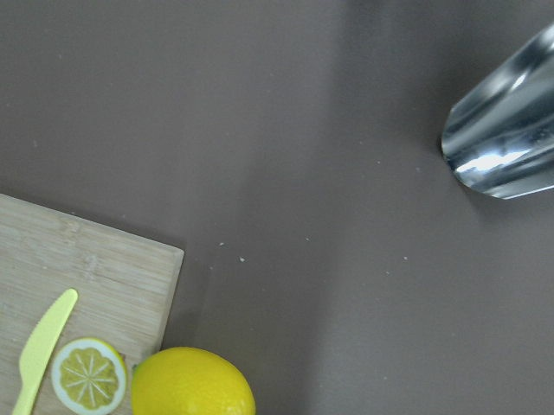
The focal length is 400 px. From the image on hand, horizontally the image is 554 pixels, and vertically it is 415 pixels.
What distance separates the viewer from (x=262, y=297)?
0.301 meters

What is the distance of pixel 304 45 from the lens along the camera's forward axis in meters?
0.299

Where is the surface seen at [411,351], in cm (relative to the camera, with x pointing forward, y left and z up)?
(28.6, -9.5, -10.4)

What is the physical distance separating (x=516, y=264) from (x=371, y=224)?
10.2 cm

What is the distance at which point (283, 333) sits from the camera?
11.76 inches

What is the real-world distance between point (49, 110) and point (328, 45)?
23.0 cm

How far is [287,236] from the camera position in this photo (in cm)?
29.9

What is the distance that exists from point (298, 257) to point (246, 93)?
13.0cm

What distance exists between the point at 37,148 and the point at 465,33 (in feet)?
1.120

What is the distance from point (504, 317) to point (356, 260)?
4.26 inches

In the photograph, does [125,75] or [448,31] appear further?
[125,75]

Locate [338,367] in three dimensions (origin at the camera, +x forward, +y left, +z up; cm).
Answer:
(29.3, -4.4, -11.8)

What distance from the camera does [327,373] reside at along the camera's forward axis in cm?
29.4

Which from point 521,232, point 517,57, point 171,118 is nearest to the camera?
point 517,57

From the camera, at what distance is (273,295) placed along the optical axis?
0.984ft

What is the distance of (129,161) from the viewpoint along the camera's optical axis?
1.039 feet

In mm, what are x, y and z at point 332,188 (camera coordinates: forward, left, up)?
(295, -40, 13)

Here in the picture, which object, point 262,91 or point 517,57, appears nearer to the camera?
point 517,57

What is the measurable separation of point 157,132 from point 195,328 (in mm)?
155

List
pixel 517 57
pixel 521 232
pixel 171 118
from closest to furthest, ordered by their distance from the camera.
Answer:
pixel 517 57 → pixel 521 232 → pixel 171 118

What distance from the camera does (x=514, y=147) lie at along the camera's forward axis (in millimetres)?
261

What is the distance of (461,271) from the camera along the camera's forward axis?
282mm

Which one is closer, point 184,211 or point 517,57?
point 517,57
